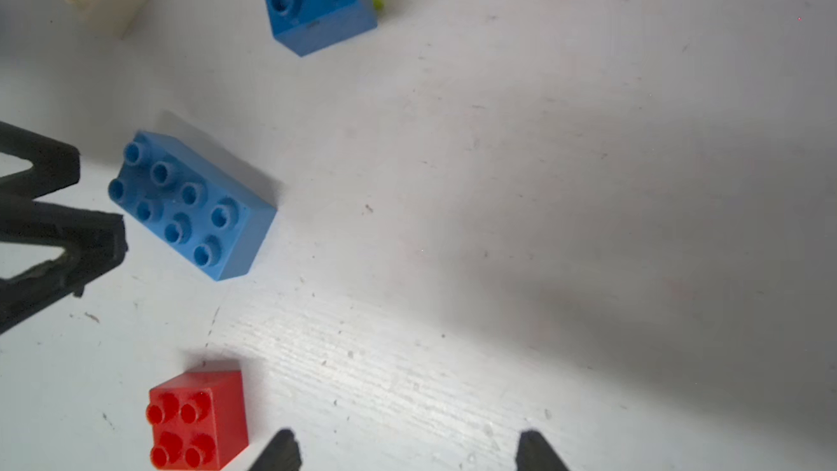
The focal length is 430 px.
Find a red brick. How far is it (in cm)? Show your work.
Location: (195, 422)
Endpoints: (150, 426), (245, 417)
Size in the image = √((245 − 150)² + (426 − 417)²) = 95 px
True size ≈ 3.8 cm
Depth = focal length × true size / size in the image = 430 × 3.8 / 95 = 17.2 cm
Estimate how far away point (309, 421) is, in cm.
18.1
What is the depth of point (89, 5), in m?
0.188
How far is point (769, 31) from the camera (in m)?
0.141
